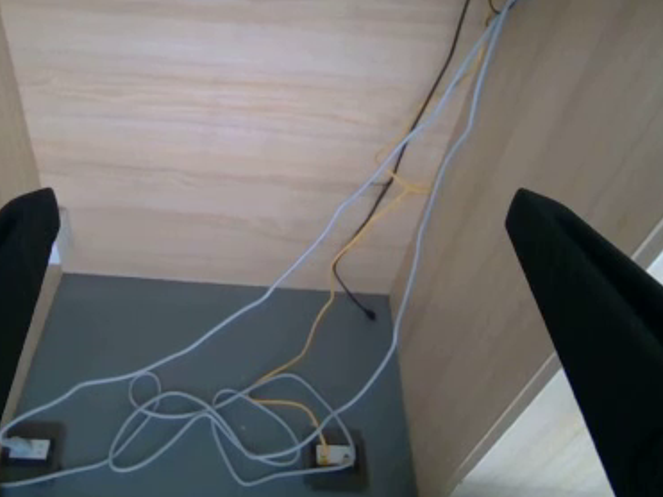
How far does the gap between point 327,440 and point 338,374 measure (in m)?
0.131

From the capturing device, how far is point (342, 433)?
3.684 ft

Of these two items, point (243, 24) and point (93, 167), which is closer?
point (243, 24)

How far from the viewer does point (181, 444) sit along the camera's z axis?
1.057 m

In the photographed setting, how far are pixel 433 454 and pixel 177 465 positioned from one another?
0.429 metres

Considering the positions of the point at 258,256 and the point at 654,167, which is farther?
the point at 258,256

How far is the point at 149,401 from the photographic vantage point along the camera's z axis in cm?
108.9

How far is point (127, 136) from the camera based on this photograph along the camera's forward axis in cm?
99.1

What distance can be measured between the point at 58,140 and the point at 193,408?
0.536m

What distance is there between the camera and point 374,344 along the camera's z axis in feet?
4.079

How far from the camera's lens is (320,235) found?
1.184 metres

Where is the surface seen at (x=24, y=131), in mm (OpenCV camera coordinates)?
(-508, -192, 947)

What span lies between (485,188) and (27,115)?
0.731 metres

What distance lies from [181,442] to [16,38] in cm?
72.2

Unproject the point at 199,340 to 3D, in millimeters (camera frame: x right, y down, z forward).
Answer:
(-261, 184, 1180)

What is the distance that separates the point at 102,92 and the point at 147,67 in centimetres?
8.9

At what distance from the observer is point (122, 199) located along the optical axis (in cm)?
108.8

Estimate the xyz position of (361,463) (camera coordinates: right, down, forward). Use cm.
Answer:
(4.9, 38.0, 109.9)

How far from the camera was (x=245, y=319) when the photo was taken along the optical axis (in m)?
1.227

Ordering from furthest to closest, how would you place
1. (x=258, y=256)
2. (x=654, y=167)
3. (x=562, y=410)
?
(x=258, y=256)
(x=562, y=410)
(x=654, y=167)

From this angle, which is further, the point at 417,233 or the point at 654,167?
the point at 417,233

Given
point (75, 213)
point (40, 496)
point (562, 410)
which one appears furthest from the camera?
point (75, 213)

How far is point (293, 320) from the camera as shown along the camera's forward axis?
1243 millimetres
